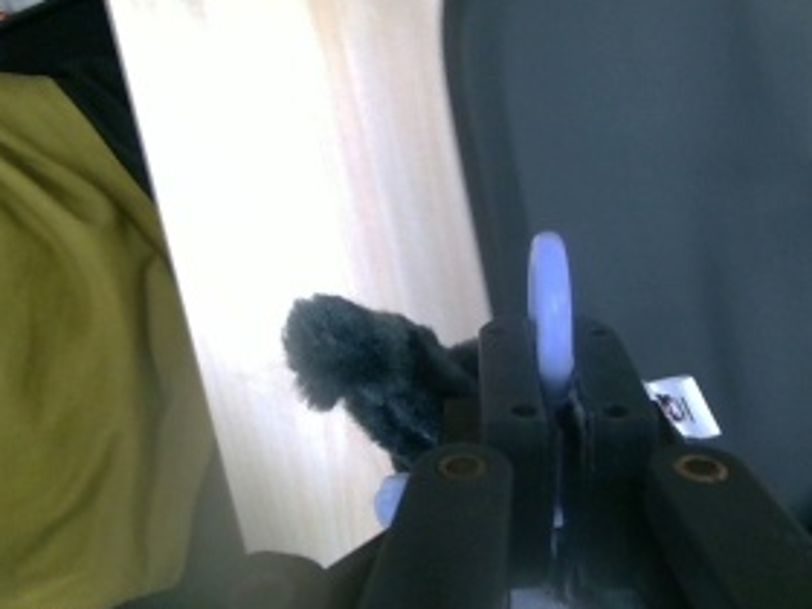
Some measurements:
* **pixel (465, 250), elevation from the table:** 0.000 m.
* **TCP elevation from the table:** 0.165 m.
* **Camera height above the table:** 0.275 m.
